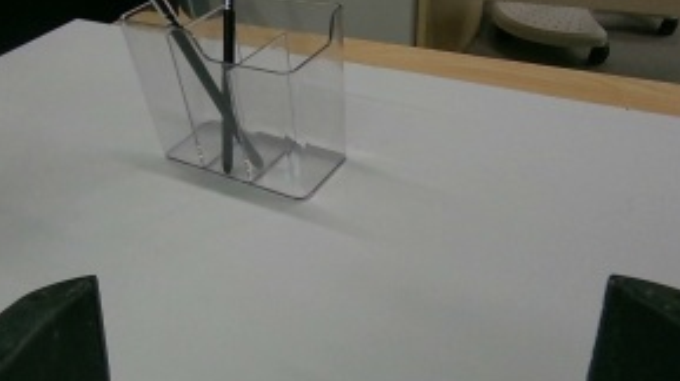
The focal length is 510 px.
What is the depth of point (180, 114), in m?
0.336
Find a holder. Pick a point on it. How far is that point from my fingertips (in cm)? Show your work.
Where the fingertips would meet: at (340, 290), depth ≈ 11.2 cm
Holder: at (285, 90), depth ≈ 27.2 cm
Ahead = object depth - fingertip depth = 27.2 - 11.2 = 16.0 cm
Right of the fingertips ≈ -1.6 cm
Down from the fingertips ≈ -9.7 cm
Straight-line distance = sqrt(ahead^2 + right^2 + down^2) = sqrt(16.0^2 + (-1.6)^2 + (-9.7)^2) = 18.8 cm
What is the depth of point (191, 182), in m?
0.354
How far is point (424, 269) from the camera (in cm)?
27.5
